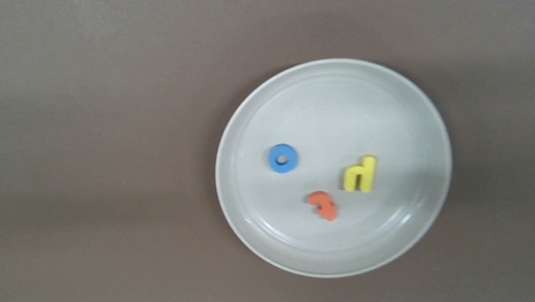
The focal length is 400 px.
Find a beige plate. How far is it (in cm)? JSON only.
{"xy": [339, 111], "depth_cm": 33.4}
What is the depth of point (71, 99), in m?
0.351
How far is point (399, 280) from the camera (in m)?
0.396
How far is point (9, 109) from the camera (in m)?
0.357
